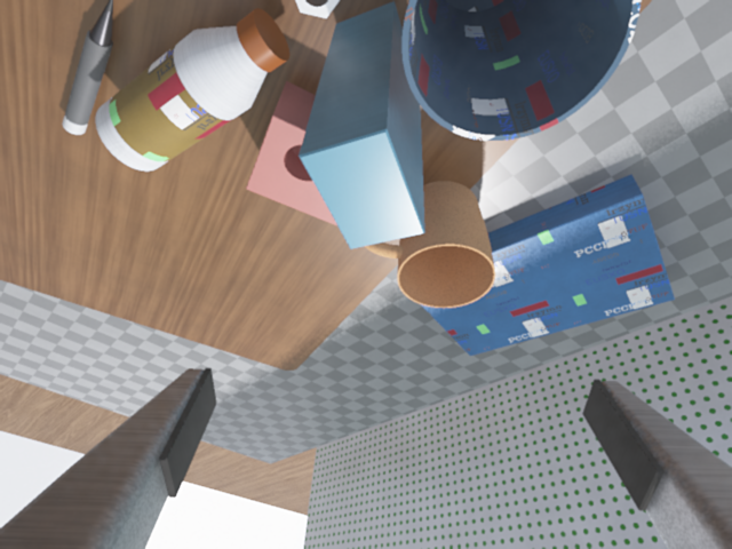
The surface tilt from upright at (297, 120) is 1 deg.
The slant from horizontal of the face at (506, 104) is 85 deg.
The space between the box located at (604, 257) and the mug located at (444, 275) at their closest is 0.010 meters.
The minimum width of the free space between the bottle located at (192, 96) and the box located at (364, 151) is 0.028 meters.
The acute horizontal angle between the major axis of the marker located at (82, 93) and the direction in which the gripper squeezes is 54 deg.
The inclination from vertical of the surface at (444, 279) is 2 deg.
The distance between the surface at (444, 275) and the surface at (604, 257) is 0.134 meters.
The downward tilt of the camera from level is 41 deg.
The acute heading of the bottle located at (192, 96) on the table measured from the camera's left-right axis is 32 deg.
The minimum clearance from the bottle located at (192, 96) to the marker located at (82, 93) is 0.012 meters.
